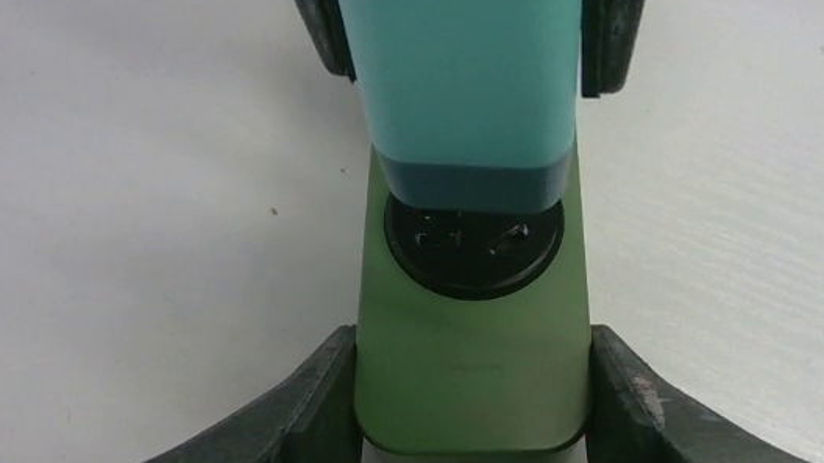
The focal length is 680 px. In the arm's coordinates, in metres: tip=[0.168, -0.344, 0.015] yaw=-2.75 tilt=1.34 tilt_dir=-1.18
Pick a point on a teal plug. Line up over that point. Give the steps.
Teal plug: at (456, 21)
Going straight down, the gripper lands at: (479, 340)
Gap right in the image ≈ 0.000 m
Gap up in the image ≈ 0.002 m
Image right, in the arm's axes = (cos(yaw), sin(yaw)) = (cos(-2.75), sin(-2.75)) = (-0.924, -0.382)
Image up, in the arm's axes = (-sin(yaw), cos(yaw)) = (0.382, -0.924)
Move = gap right × image right + gap up × image up = 0.000 × (-0.924, -0.382) + 0.002 × (0.382, -0.924) = (0.001, -0.002) m
Target = tip + move = (0.168, -0.344) + (0.001, -0.002) = (0.169, -0.346) m
Distance to move = √(0.001² + (-0.002)²) = 0.002 m
Lined up already (within 0.02 m)? 0.002 < 0.02, so yes
